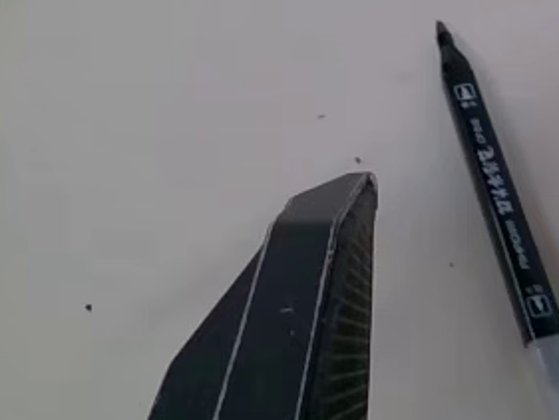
> How far does point x=289, y=399 sit from the marker at pixel x=502, y=227, in mm? A rough figure will do.
133 mm
> Tell me whether the marker at pixel x=502, y=227 is closer to the camera than point x=482, y=82.
Yes
> Checking: how far is point x=504, y=251 from my camera right now, in mm? A rough figure will do.
181 mm
> Point x=289, y=399 — depth, in mm? A rough figure will do.
63 mm
> What's the z-distance of point x=313, y=309 from the camera, in mm? A rough figure will do.
69 mm
